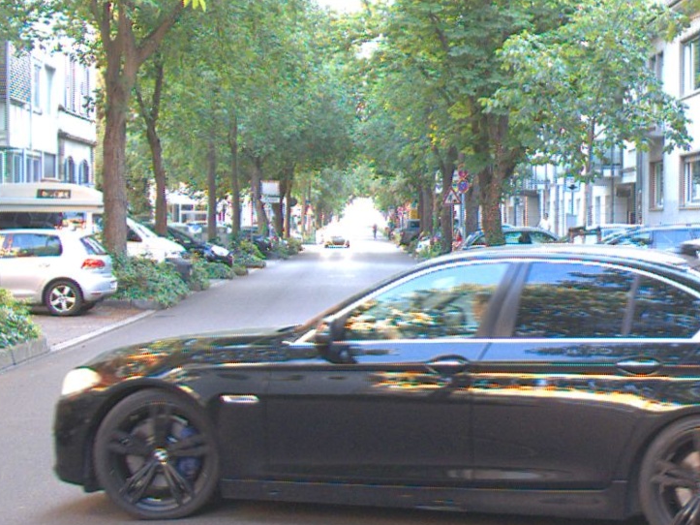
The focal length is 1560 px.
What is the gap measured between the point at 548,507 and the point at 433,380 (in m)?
0.83

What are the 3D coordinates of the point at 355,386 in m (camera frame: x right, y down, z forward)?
(0.03, 0.60, 7.93)

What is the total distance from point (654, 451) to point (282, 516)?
2.11m

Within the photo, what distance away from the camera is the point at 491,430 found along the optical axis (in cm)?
768

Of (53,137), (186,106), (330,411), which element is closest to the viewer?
(330,411)

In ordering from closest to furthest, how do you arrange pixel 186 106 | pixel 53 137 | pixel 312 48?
pixel 186 106 → pixel 312 48 → pixel 53 137

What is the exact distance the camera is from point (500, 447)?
25.7 feet

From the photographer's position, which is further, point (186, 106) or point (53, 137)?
point (53, 137)

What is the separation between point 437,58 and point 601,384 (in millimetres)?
35387

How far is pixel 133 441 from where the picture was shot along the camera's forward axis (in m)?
8.41

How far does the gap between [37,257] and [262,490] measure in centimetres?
2129

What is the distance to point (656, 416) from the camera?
7441mm

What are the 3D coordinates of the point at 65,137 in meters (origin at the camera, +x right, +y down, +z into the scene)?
(-9.90, -4.22, 56.90)

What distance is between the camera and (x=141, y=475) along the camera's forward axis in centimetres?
863

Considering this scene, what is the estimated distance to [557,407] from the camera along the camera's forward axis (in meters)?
7.61

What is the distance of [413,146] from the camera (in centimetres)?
6259

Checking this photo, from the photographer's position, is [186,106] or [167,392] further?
[186,106]

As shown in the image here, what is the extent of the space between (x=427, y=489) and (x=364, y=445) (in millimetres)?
389

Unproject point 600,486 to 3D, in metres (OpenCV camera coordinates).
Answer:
(1.22, 1.05, 7.61)

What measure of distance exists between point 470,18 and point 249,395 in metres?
29.2

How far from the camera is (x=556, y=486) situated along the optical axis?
25.2ft

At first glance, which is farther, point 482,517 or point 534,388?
point 482,517

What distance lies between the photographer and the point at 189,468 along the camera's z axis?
336 inches
